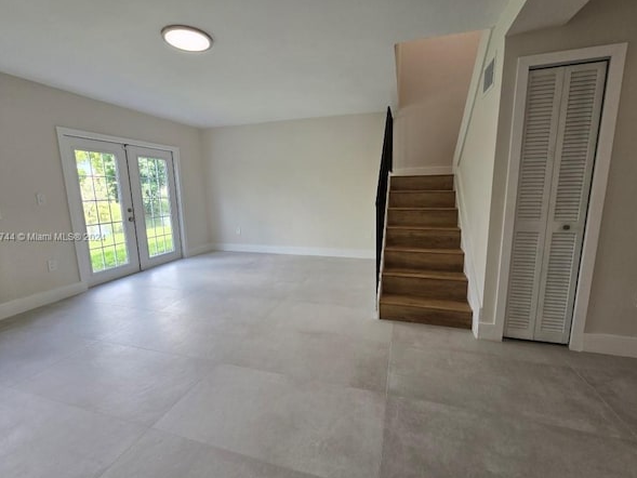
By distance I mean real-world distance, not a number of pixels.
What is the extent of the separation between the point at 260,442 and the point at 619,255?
267 centimetres

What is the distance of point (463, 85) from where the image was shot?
13.8 feet

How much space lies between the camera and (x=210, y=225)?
5.94 m

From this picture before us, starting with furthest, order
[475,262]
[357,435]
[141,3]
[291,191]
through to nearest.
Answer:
[291,191]
[475,262]
[141,3]
[357,435]

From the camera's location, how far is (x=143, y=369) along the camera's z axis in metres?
2.04

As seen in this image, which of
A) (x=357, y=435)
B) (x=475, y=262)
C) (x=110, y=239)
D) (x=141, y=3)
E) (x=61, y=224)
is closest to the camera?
(x=357, y=435)

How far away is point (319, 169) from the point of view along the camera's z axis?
16.6 feet

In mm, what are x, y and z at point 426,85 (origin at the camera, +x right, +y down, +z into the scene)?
(1615, -2302, 4365)

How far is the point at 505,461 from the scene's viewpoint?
1353 mm

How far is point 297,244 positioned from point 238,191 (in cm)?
158

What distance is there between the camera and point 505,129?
2.14 m

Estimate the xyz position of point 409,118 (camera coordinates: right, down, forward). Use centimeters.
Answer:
(139, -186, 446)

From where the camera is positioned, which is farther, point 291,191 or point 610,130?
point 291,191

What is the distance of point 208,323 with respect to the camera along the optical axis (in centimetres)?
272

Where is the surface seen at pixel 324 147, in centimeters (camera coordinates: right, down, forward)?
(10, -158, 496)

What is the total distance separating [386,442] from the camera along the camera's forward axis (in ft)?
4.77

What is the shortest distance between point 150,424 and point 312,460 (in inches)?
36.1

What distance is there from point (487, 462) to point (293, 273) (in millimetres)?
3207

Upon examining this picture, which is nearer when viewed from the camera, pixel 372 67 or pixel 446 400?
pixel 446 400

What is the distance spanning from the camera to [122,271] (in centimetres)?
421

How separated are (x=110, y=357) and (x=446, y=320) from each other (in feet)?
9.16

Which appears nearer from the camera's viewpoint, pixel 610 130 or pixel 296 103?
pixel 610 130

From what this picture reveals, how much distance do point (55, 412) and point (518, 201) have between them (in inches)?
132
